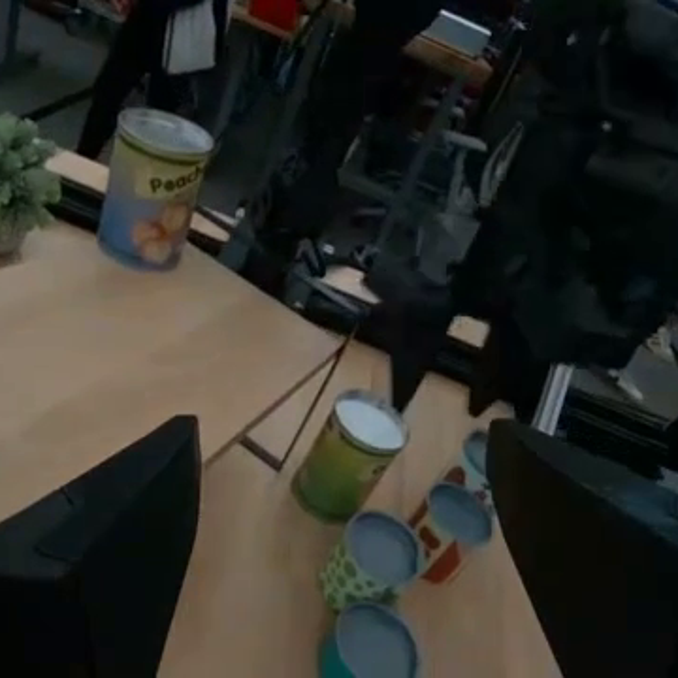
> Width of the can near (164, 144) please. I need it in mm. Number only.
64
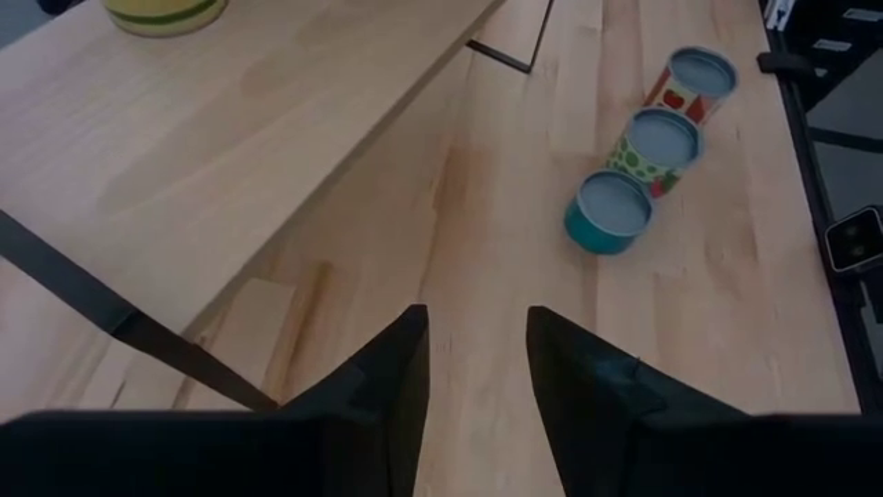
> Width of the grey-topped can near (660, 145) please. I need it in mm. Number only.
57
